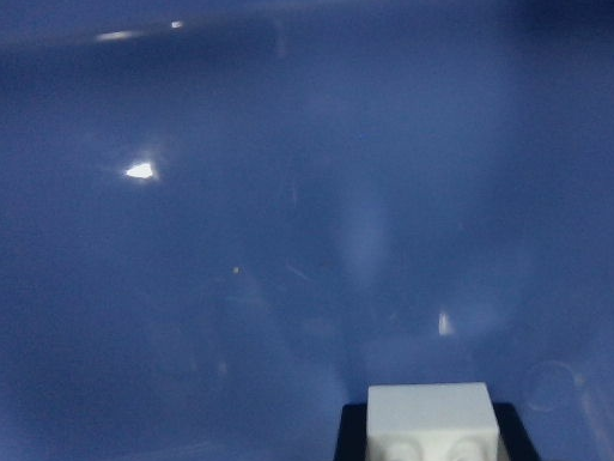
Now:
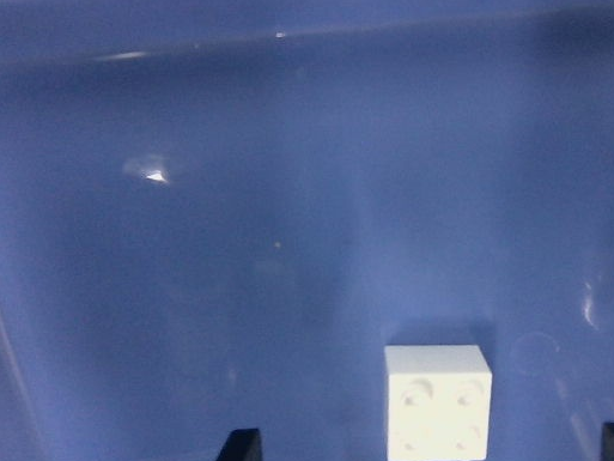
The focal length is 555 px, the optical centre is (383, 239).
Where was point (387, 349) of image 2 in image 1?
moved
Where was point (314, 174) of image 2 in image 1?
[156, 167]
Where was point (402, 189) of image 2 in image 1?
[290, 189]
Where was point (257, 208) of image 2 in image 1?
[77, 219]
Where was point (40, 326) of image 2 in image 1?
out of view
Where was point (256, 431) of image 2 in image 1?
on the gripper
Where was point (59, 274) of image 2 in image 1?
out of view
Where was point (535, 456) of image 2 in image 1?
out of view
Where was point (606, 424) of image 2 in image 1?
on the gripper
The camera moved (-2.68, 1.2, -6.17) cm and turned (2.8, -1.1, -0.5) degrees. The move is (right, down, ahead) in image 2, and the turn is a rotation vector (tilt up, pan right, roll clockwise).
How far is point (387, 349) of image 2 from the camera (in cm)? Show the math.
Match in image 1: it moved, so can't triangulate
Estimated depth ≈ 21.3 cm
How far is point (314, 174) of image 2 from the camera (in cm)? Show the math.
Match in image 1: (156, 167)
Lens distortion: small
Without the rotation = (156, 167) rotated by (-2.8, 1.1, 0.5) degrees = (170, 193)
Parallax in x = 170 − 314 = -144 px
Pixels from centre = 170 − 383 = -213 px
Depth = (focal length × move right − pixels from centre × move ahead) ÷ parallax = (555 × (-2.68) − (-213) × (-6.17)) ÷ (-144) = (-1487.4 − 1314.21) ÷ (-144) = -2801.61 ÷ (-144) = 19.5 cm
